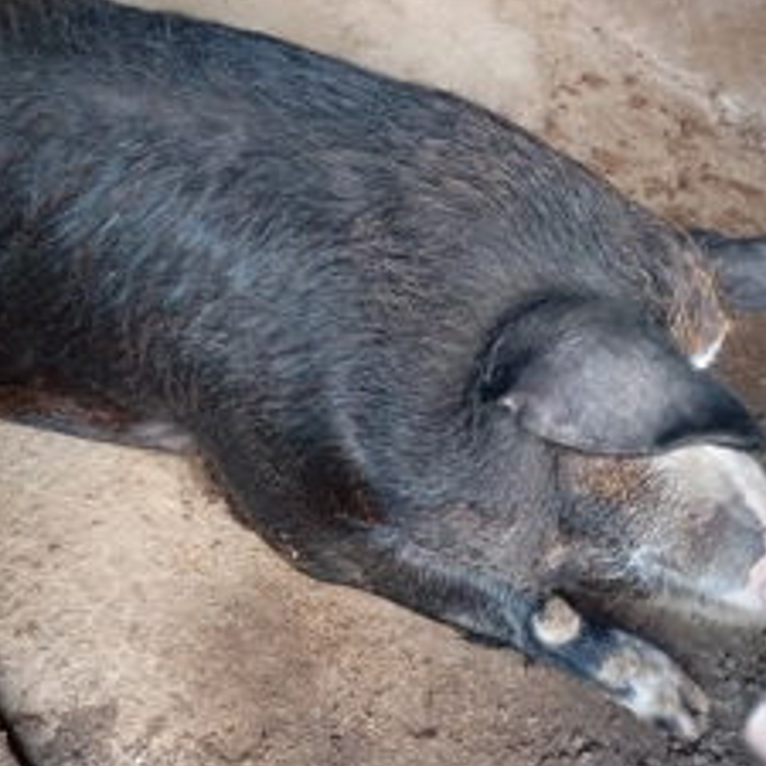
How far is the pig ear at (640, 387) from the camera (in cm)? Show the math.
Edges: (486, 400), (739, 401)
Physical size ~ 25.3 cm
Apparent size = sqrt((739 - 486)**2 + (401 - 400)**2) = 253 px
Focal length ~ 1100 px
Depth = focal length * physical size / apparent size = 1100 * 25.3 / 253 = 110.0 cm
